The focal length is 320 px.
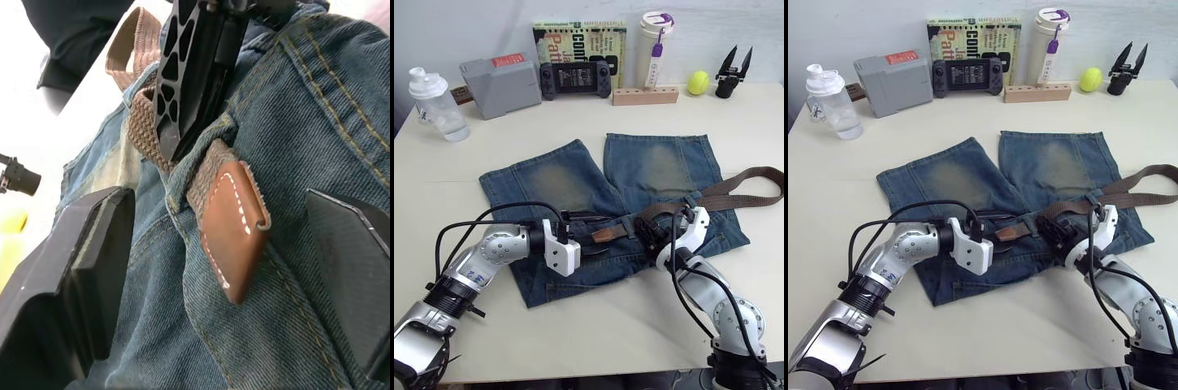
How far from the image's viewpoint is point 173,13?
0.147 m

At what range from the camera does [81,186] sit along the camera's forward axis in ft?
1.303

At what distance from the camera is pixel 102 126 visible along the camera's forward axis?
42.4 centimetres

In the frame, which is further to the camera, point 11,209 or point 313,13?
point 11,209

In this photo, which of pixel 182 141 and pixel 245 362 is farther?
pixel 182 141

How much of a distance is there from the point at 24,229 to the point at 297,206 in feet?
1.974

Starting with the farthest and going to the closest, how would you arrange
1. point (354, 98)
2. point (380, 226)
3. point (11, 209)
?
point (11, 209) > point (354, 98) > point (380, 226)

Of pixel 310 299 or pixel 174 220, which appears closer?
pixel 310 299

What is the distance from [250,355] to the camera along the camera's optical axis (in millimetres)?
100

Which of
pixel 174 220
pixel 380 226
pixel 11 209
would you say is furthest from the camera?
pixel 11 209

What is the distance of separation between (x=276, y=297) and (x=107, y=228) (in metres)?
0.059

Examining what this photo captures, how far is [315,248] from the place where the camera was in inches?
3.93

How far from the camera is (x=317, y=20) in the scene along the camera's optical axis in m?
0.125

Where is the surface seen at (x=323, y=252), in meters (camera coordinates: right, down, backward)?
(0.039, 0.017, -0.097)

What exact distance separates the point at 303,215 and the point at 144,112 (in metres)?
0.116

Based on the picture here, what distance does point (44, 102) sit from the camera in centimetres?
86.2

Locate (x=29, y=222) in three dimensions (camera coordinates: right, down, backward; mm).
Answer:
(-309, 50, -587)

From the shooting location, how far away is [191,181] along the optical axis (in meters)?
0.146

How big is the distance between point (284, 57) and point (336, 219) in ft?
0.245

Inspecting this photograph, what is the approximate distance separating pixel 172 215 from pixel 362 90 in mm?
96

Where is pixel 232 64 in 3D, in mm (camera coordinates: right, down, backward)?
(16, -58, -142)

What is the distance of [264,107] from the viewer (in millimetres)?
128
